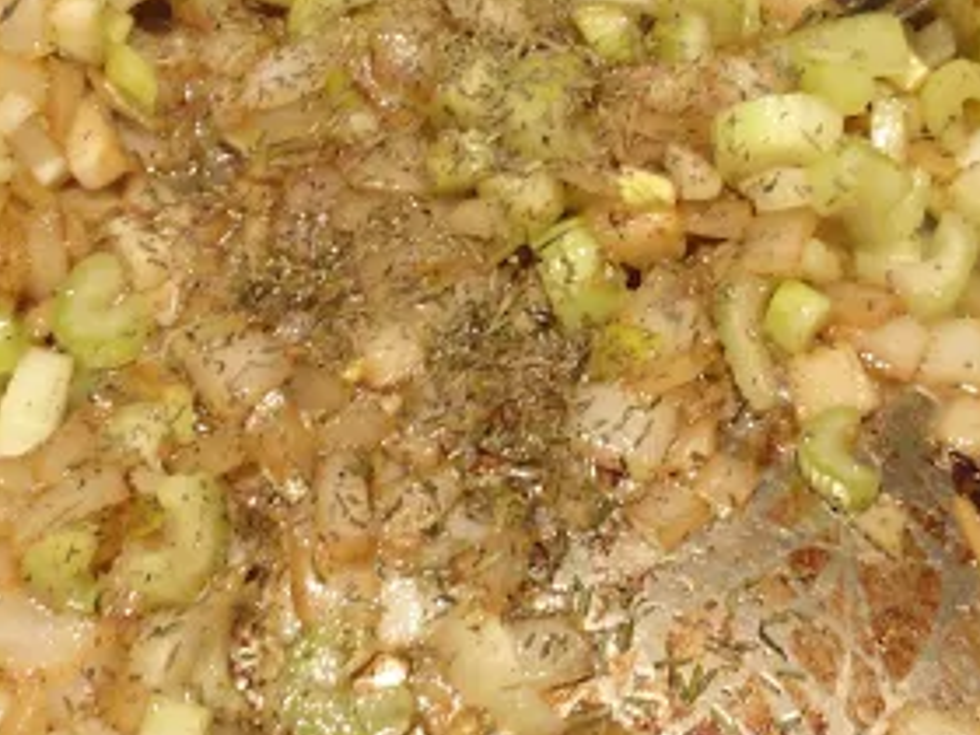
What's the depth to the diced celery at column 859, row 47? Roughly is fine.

28 centimeters

